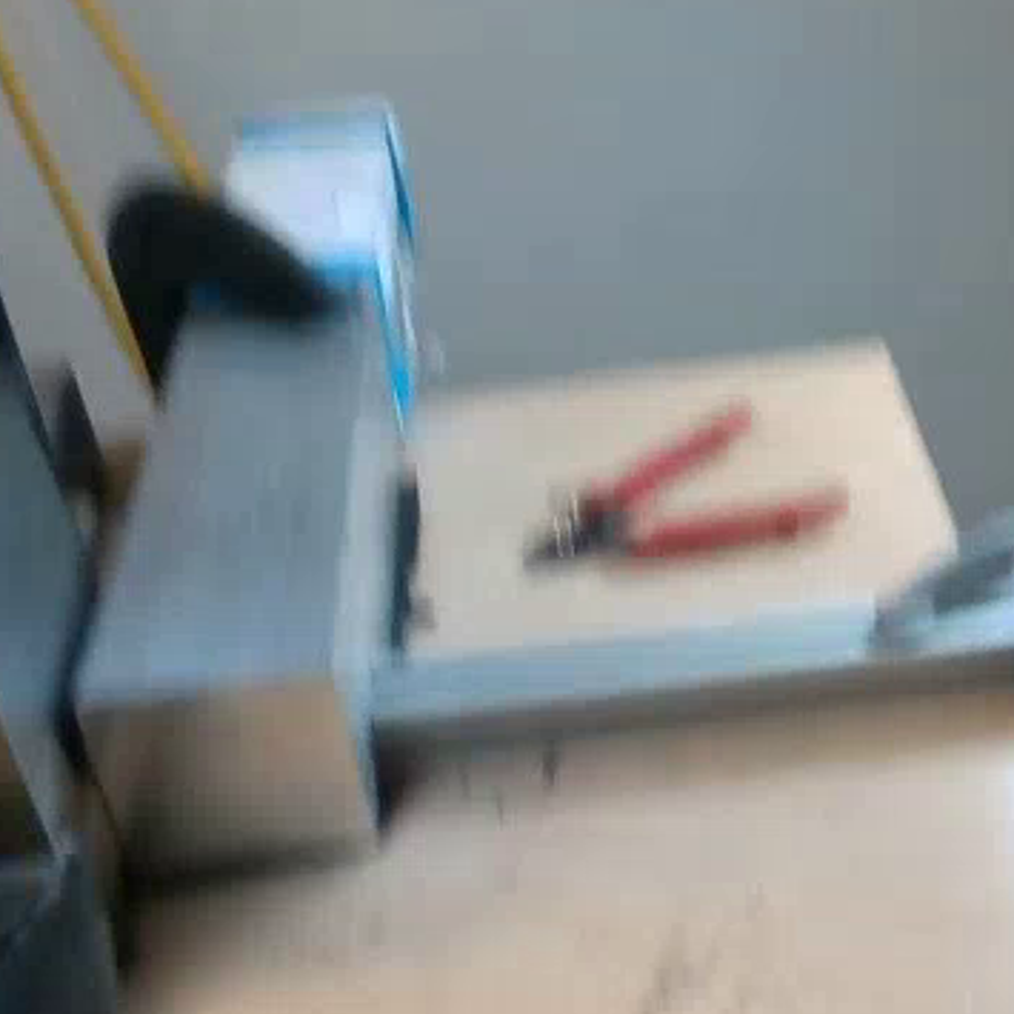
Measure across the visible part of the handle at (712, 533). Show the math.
True size: about 9.6 cm
Edge pixels: (624, 551), (845, 507)
Size in the image = sqrt((845 - 624)^2 + (551 - 507)^2) = 225 px
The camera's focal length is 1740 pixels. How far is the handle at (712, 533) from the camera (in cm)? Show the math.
Depth = focal length * true size / size in the image = 1740 * 9.6 / 225 = 74.2 cm
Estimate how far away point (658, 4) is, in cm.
127.5
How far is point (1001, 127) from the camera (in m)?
1.354
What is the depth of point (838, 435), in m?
0.786
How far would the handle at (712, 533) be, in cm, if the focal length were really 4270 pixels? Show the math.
Depth = focal length * true size / size in the image = 4270 * 9.6 / 225 = 182.2 cm
